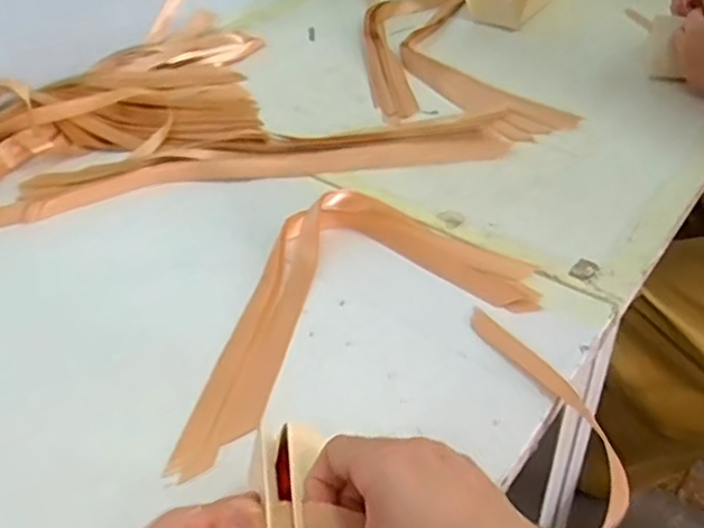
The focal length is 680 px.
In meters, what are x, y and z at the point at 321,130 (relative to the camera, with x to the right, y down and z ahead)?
(-0.033, -0.154, 0.796)

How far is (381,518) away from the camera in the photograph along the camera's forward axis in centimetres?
34.2

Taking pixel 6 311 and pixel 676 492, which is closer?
pixel 6 311

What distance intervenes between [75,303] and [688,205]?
0.578 meters

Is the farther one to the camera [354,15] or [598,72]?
[354,15]

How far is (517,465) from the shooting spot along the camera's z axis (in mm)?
458

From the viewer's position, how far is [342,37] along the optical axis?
0.922m

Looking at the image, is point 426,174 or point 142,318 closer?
point 142,318

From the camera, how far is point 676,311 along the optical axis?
2.737 ft

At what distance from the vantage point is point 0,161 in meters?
0.756

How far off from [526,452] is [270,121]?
0.499 m

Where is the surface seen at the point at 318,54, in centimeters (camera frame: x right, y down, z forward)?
(-4.0, -27.4, 90.4)

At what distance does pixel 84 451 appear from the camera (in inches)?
22.25

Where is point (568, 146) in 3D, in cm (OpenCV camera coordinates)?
(23.6, -12.8, 71.6)

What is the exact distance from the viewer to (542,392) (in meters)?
0.492

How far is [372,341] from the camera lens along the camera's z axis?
55.3 centimetres

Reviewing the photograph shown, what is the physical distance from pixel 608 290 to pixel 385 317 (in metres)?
0.192

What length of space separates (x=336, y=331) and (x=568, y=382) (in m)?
0.191

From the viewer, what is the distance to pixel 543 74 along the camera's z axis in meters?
0.808

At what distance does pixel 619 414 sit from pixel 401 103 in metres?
0.583

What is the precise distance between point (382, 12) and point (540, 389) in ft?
2.128

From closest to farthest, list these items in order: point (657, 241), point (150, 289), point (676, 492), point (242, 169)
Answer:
point (657, 241)
point (150, 289)
point (242, 169)
point (676, 492)

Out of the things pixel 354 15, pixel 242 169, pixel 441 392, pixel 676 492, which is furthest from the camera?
pixel 676 492
